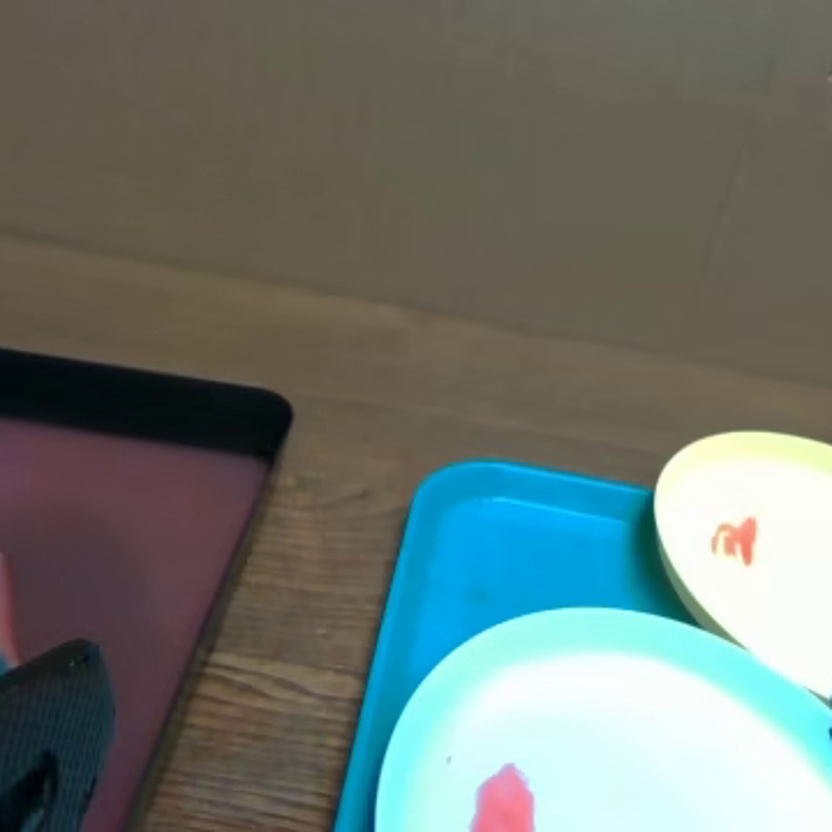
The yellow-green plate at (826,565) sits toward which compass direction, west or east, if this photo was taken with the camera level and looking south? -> West
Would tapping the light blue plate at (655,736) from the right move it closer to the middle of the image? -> Yes
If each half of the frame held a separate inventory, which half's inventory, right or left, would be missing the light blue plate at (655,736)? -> Left
